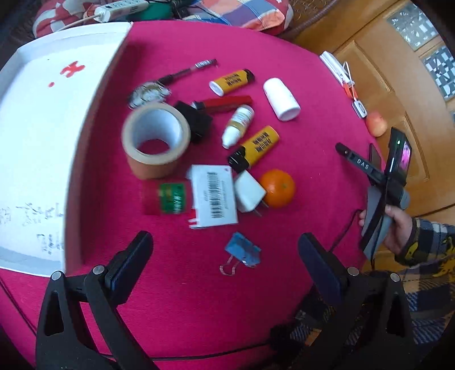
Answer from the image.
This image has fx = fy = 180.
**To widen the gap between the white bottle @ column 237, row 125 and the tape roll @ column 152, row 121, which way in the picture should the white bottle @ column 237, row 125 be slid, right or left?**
right

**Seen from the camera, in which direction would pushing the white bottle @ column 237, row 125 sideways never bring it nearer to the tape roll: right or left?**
right

